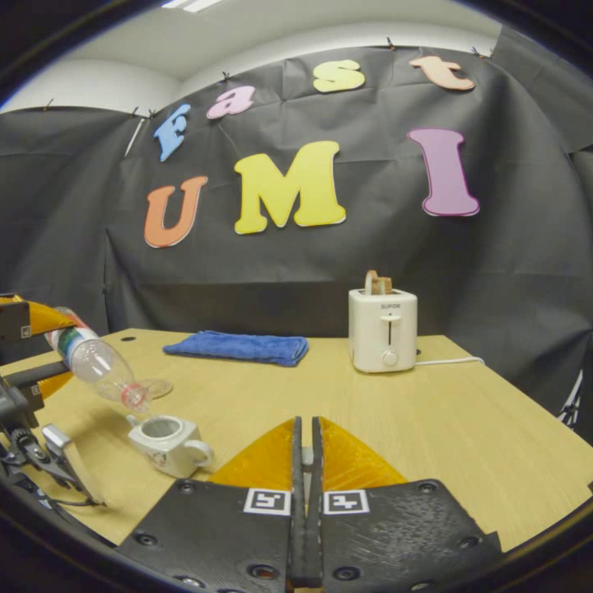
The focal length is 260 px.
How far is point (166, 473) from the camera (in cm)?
17.4
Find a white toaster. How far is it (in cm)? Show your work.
Position in the image: (384, 314)
Endpoints: (349, 331), (416, 331)
Apparent span = 416 - 349 = 67 px
Physical span: about 12.4 cm
Distance = focal length * physical span / apparent span = 260 * 12.4 / 67 = 48.1 cm
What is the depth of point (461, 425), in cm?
25.2
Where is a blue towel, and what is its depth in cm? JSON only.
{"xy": [263, 348], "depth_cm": 58.6}
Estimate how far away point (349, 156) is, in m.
0.629
